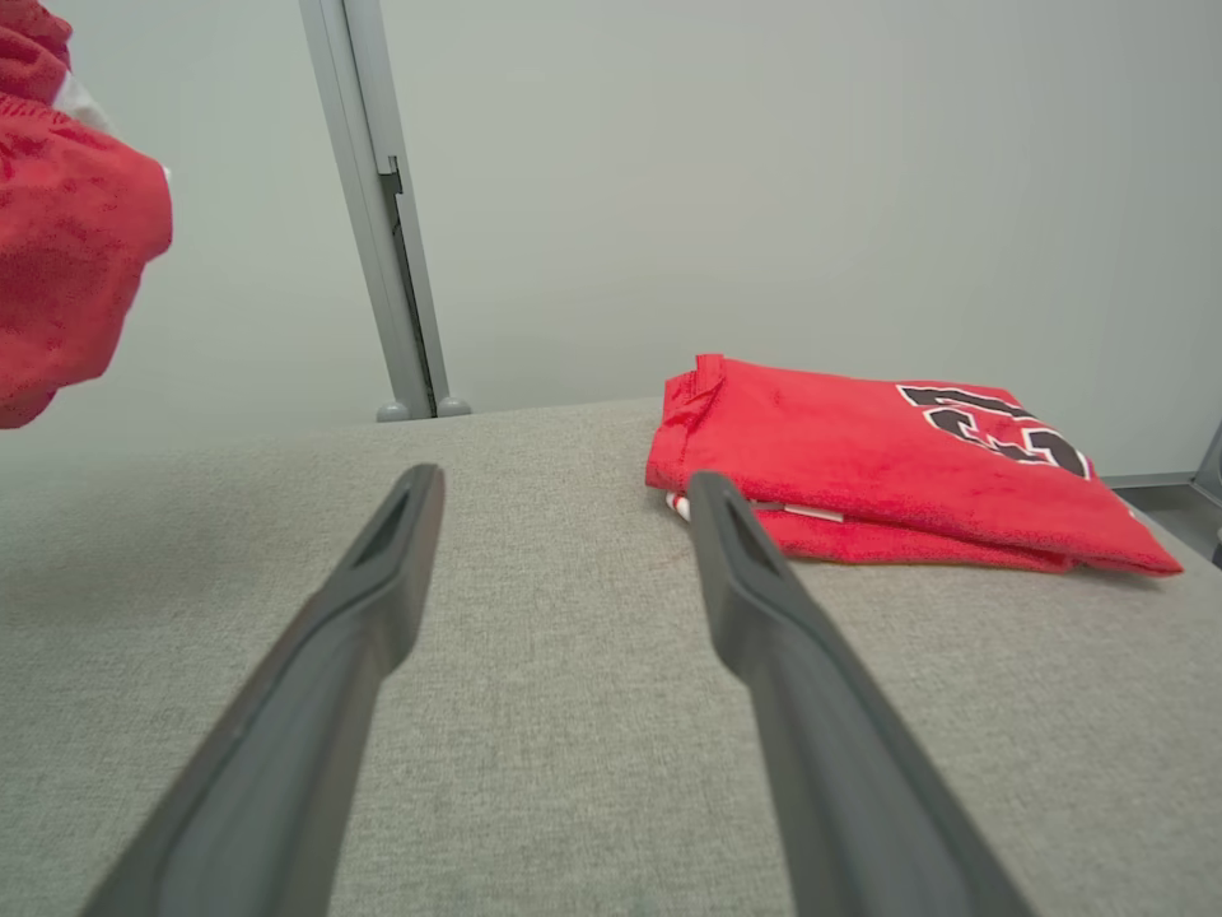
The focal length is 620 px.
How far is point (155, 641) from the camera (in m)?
0.247
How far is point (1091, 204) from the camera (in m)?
0.605
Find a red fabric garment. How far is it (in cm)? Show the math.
Position in the image: (957, 485)
Endpoints: (653, 443), (1118, 498)
Size in pixels = √((1118 − 653)² + (498 − 443)²) = 468 px
Physical size ≈ 20.7 cm
Depth = focal length × physical size / size in pixels = 620 × 20.7 / 468 = 27.4 cm
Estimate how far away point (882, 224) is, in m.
0.623
